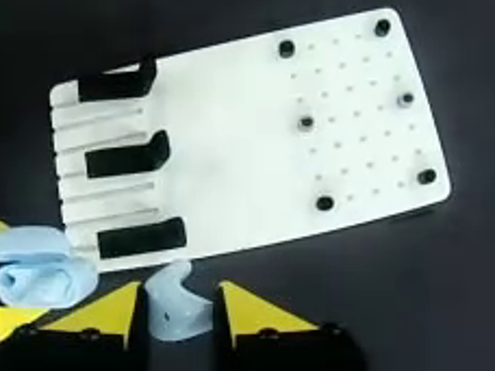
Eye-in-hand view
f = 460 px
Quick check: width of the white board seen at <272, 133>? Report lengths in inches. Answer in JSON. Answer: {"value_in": 6.1}
